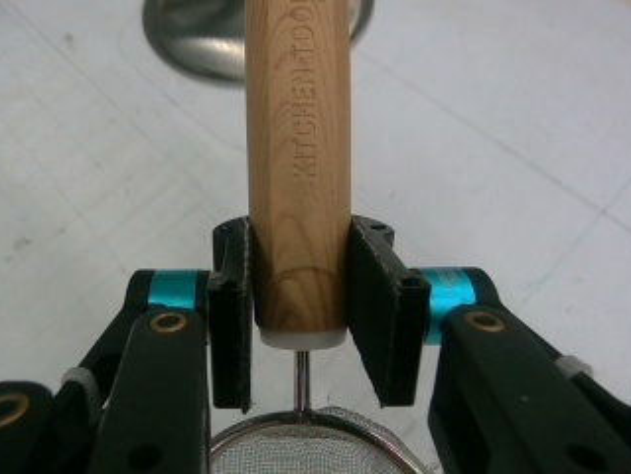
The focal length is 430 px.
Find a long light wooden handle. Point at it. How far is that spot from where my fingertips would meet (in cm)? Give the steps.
Where the fingertips would meet: pixel (287, 261), depth ~ 11.2 cm
Long light wooden handle: pixel (296, 28), depth ~ 9.2 cm
Ahead = object depth - fingertip depth = 9.2 - 11.2 = -2.0 cm
Right of the fingertips ~ 0.0 cm
Down from the fingertips ~ -5.1 cm
Distance = sqrt(ahead**2 + right**2 + down**2) = sqrt((-2.0)**2 + 0.0**2 + (-5.1)**2) = 5.5 cm
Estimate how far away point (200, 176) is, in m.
0.225
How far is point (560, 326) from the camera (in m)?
0.178
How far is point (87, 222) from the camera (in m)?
0.220
